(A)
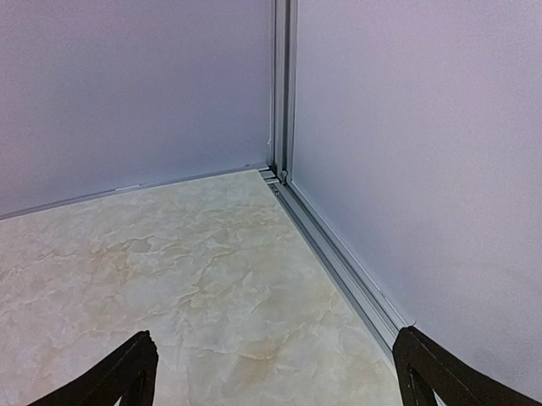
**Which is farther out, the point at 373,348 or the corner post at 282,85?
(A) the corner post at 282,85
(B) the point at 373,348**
A

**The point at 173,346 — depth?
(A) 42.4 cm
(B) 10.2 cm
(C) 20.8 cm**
C

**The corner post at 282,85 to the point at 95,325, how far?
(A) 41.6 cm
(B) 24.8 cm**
A

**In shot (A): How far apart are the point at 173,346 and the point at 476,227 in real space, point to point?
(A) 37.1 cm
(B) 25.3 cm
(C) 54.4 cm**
B

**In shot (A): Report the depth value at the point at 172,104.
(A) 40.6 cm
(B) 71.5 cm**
A

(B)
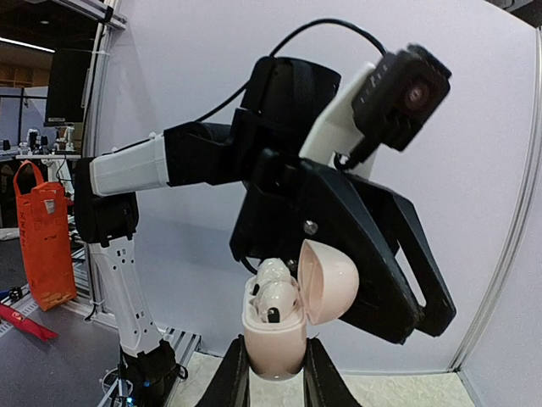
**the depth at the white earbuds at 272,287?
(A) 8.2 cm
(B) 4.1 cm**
A

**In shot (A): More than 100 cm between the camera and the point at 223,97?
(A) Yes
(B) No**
B

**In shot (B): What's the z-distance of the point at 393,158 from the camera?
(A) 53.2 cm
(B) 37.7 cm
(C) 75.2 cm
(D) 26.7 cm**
A

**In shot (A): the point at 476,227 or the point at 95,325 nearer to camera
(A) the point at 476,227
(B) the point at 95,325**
A

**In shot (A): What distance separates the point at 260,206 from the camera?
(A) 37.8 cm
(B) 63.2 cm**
A

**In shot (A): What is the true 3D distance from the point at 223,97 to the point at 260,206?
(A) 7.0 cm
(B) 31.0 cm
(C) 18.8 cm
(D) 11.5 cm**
C

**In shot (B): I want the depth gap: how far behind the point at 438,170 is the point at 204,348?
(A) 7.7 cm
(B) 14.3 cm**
B

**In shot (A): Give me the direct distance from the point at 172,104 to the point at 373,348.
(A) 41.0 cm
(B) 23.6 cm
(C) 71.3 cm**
A

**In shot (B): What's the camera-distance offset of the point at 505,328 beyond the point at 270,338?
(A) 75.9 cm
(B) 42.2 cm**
B

